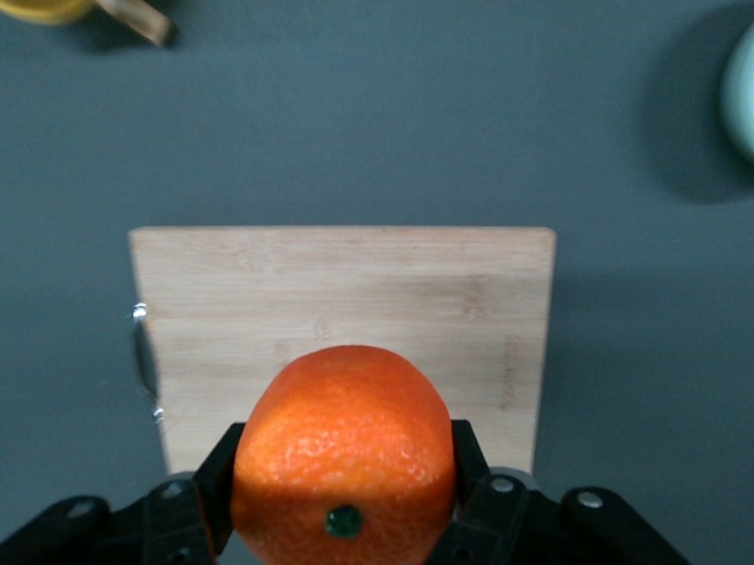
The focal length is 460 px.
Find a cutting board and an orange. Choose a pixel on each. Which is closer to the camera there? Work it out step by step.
Cutting board: at (242, 300), depth ≈ 37.0 cm
Orange: at (344, 470), depth ≈ 11.4 cm
Depths: 11.4 < 37.0
Closer: orange
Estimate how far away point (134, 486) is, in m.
0.443
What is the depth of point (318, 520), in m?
0.115
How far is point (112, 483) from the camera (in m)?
0.443
